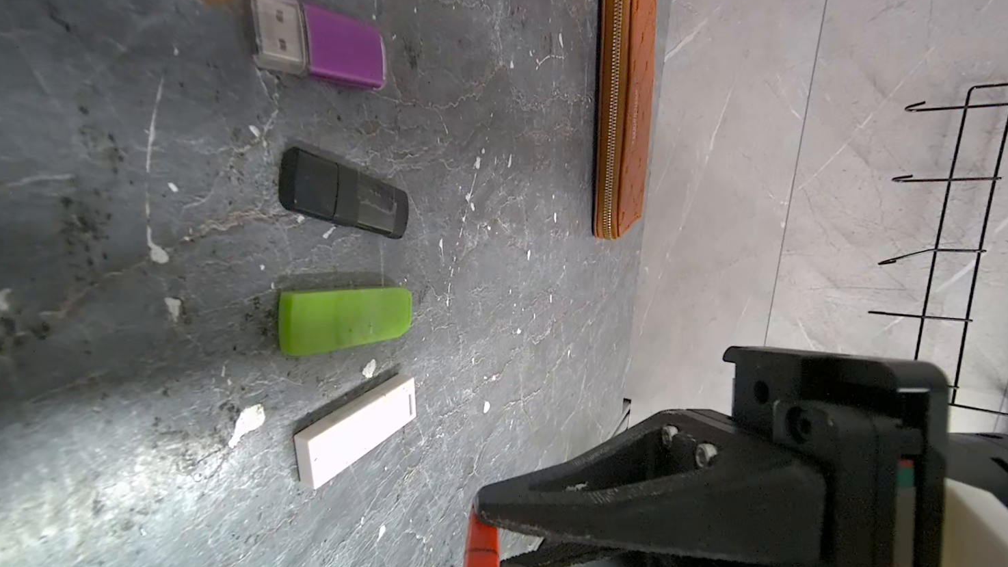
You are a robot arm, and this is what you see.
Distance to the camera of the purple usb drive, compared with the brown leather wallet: closer.
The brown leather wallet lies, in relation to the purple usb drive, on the right side of it in the image.
